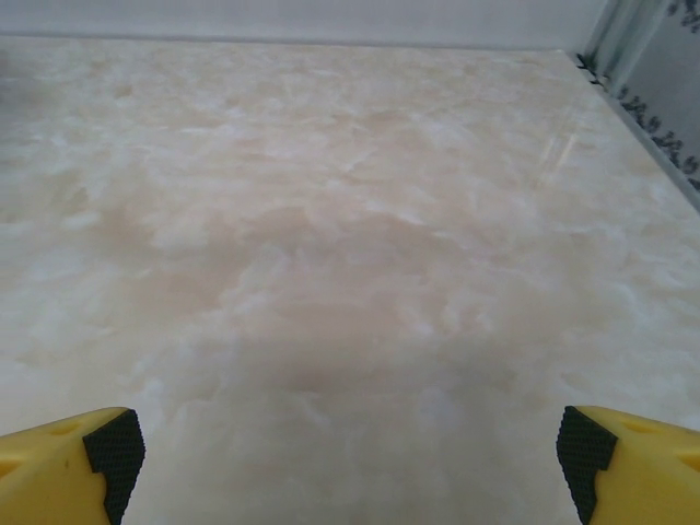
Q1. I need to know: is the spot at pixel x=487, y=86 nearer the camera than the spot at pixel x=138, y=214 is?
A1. nope

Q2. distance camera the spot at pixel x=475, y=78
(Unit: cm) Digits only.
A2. 35.5

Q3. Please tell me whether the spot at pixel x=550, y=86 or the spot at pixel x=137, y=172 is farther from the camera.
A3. spot at pixel x=550, y=86

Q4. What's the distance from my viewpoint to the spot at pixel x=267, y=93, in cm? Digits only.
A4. 31.8

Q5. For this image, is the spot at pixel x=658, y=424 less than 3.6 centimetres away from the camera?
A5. nope

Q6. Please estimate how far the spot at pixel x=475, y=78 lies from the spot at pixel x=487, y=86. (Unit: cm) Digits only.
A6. 1.5

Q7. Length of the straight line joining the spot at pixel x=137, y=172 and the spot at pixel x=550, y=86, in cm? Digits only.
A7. 32.5

